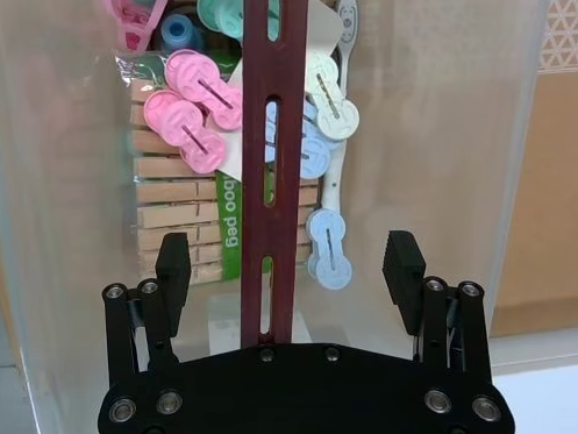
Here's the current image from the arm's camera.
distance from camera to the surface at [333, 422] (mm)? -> Approx. 108 millimeters.
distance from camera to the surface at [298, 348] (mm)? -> Approx. 126 millimeters.
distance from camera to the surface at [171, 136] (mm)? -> Approx. 249 millimeters.
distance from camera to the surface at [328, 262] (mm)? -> Approx. 321 millimeters.
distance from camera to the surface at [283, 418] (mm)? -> Approx. 108 millimeters.
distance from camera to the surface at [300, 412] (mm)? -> Approx. 109 millimeters.
